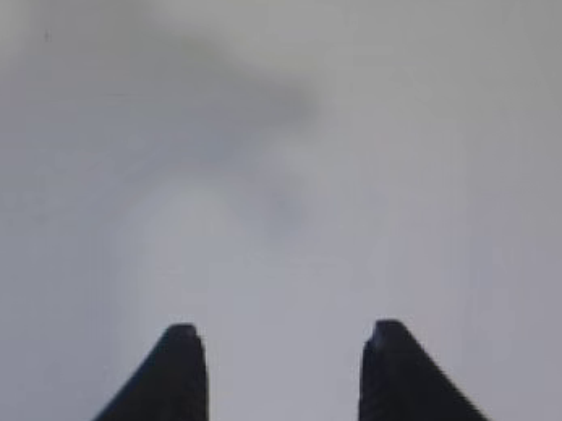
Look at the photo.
Q1. Quick one: depth of point 17,326? Answer in a sentence.
A1. That's 36.2 cm.

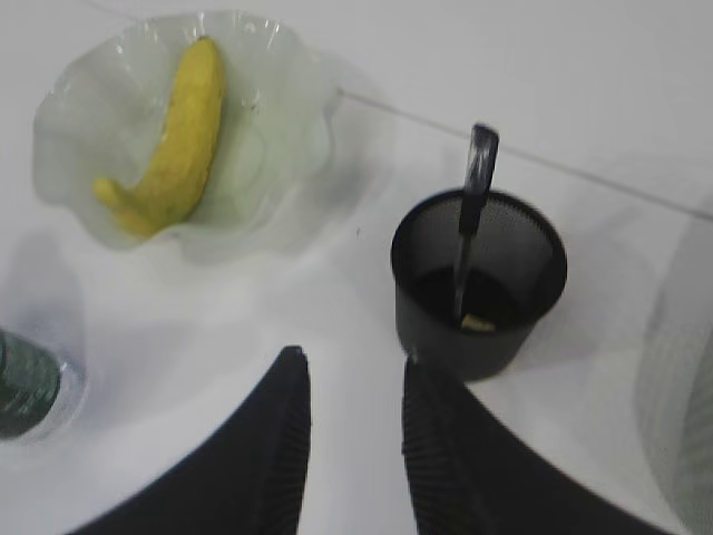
Q2. Quick one: depth of point 171,182? Answer in a sentence.
A2. That's 37.5 cm.

